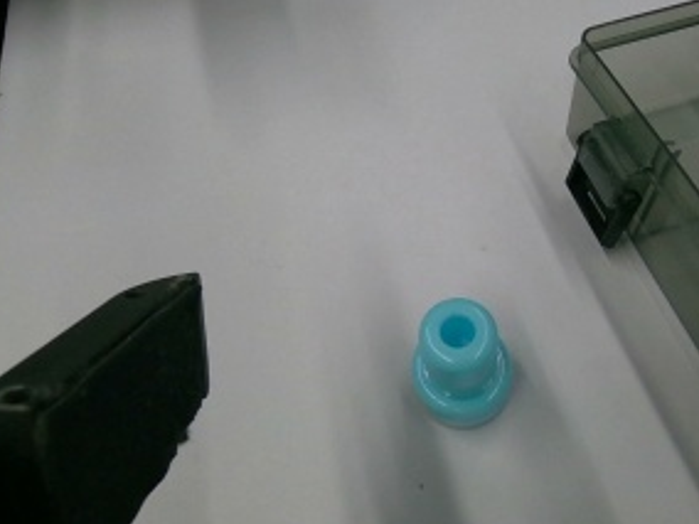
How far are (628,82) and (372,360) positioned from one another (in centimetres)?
12.1

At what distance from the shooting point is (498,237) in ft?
0.556

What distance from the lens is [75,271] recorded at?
197mm

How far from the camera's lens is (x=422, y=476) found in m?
0.139

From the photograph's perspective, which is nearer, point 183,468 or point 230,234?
point 183,468

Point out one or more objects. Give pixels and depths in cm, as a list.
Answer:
- small blue spool (459, 362): 11.4 cm

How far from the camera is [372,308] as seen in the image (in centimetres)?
16.6

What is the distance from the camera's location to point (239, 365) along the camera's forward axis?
16.6 centimetres

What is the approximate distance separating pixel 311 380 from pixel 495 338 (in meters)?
0.063

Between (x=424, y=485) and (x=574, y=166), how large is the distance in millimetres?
102

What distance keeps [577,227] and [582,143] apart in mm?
30

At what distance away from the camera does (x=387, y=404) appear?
0.150 metres

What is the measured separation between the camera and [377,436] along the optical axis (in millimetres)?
146

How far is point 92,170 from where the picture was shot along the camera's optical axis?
0.220 m

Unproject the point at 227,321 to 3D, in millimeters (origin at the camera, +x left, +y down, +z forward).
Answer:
(38, 19, 174)

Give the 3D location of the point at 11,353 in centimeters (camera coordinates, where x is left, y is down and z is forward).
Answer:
(10.7, 2.9, 18.5)

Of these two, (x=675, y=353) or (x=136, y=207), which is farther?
(x=136, y=207)

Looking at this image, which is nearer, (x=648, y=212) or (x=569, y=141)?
(x=648, y=212)
